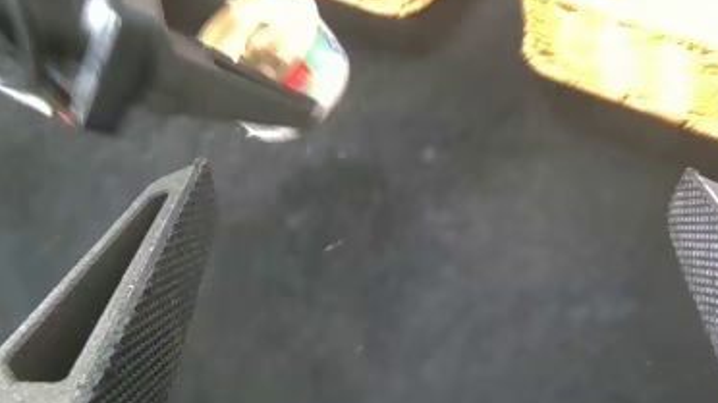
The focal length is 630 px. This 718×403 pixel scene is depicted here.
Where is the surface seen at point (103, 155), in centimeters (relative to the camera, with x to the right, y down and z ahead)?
(-17.3, -3.1, 43.7)

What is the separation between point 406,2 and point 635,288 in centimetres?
22.1

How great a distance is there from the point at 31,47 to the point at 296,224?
0.551 ft

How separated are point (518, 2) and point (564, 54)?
0.067 m

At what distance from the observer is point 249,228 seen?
37.0cm

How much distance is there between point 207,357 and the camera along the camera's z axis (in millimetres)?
341

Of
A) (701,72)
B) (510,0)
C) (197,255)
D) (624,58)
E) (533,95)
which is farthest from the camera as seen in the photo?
(510,0)

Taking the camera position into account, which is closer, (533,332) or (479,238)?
(533,332)

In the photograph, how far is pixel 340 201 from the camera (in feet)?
1.170

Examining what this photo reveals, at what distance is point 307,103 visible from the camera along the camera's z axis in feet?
0.921

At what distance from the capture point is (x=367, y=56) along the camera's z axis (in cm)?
39.8

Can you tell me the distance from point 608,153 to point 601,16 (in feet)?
0.232

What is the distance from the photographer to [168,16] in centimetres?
30.8

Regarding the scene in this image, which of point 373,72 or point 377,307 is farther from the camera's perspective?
point 373,72

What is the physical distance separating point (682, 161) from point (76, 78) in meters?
0.269

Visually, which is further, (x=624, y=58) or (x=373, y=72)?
(x=373, y=72)

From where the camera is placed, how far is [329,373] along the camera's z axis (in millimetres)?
313

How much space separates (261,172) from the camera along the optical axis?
1.265ft

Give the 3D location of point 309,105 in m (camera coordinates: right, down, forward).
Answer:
(-0.021, -0.042, 0.280)

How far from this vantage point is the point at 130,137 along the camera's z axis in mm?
436

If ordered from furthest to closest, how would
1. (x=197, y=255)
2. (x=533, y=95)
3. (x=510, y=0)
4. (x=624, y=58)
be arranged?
(x=510, y=0) > (x=533, y=95) > (x=624, y=58) > (x=197, y=255)

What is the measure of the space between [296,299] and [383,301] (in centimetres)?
4.9

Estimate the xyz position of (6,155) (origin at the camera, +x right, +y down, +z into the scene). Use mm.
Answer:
(-255, -33, 469)
